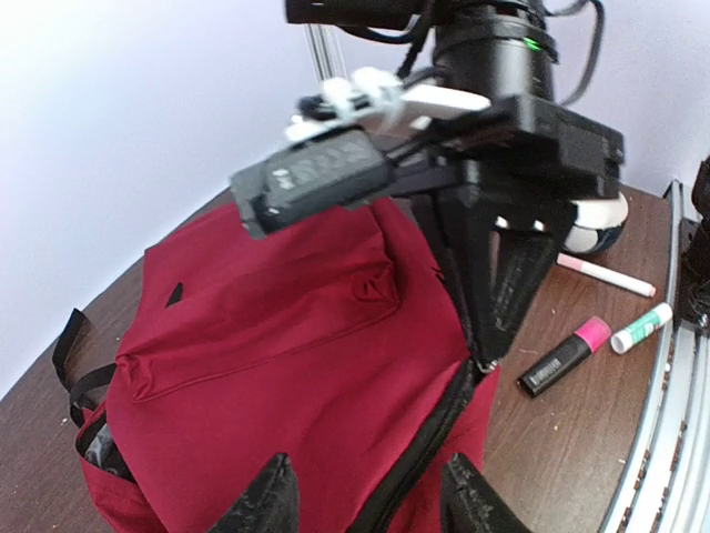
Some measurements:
Query: Taking 64 cm as the threshold, is the point at [305, 313] beyond it from the camera? (yes/no)
Result: No
Query: Estimate the camera's range to the point at [276, 129].
Result: About 72.9 cm
Query: In terms of distance from the camera, by what margin does the point at [169, 198] exceed the point at [648, 267]?
Result: About 23.3 cm
Query: I'd like to know the distance between the point at [276, 129] and the point at [514, 156].
Result: About 70.6 cm
